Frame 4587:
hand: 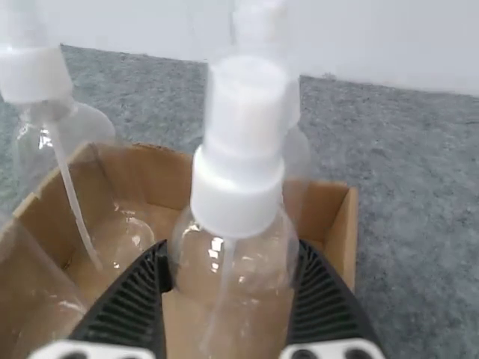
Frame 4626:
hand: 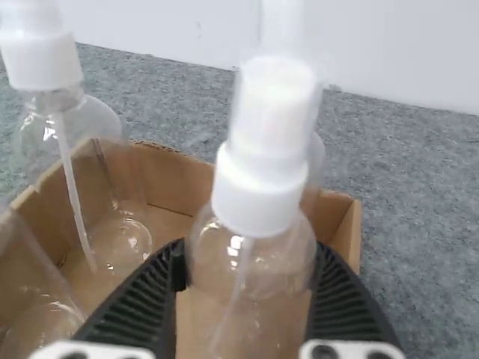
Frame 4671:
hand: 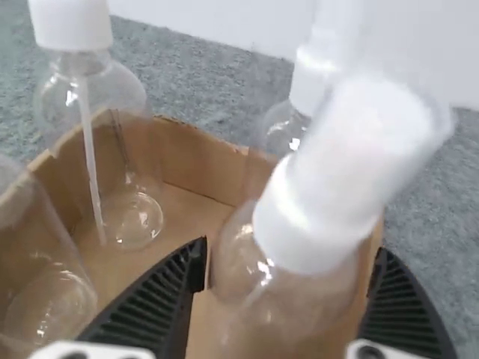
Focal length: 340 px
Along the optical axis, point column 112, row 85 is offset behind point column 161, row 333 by 6cm.
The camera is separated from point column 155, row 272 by 11cm.
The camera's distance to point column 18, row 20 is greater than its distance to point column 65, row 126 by 26cm.
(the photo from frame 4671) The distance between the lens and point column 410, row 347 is 8cm.
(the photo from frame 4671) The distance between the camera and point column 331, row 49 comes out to 13cm.
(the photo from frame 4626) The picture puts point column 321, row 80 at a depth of 39cm.
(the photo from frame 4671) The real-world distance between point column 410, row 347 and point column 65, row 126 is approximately 15cm.
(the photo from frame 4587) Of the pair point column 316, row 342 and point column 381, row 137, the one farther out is point column 381, row 137.
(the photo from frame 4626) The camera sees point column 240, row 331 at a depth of 13cm.
